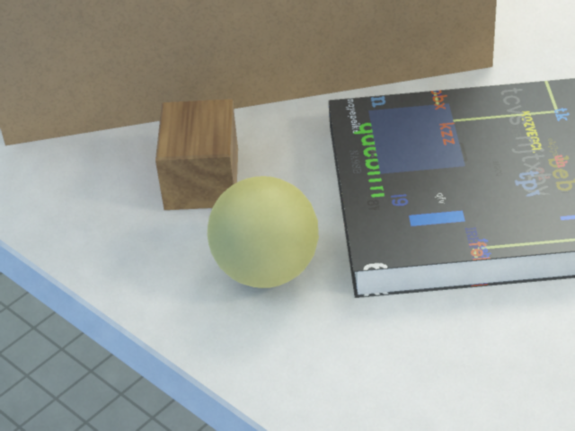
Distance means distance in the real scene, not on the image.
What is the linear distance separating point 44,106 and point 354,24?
187mm

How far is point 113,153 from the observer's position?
741 millimetres

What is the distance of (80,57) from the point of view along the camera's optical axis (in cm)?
72.0

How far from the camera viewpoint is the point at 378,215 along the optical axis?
0.66m

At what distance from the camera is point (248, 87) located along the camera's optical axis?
756 millimetres

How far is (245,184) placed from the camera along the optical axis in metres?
0.63

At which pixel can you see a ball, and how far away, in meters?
[262,232], 0.615 meters

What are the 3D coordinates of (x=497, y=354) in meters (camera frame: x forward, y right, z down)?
(0.612, 0.101, 0.067)

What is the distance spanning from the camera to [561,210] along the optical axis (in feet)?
2.14

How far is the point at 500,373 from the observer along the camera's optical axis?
60.2 centimetres

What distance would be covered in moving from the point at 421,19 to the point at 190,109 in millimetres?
151

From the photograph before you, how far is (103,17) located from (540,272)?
10.91 inches

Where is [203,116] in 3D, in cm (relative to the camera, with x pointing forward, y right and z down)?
(69.9, -4.6, -5.5)

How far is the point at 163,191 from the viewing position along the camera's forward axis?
69.1 cm

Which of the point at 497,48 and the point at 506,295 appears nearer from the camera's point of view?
the point at 506,295

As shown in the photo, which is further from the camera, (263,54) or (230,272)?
(263,54)

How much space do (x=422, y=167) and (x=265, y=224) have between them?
0.372ft

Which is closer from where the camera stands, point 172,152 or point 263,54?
point 172,152
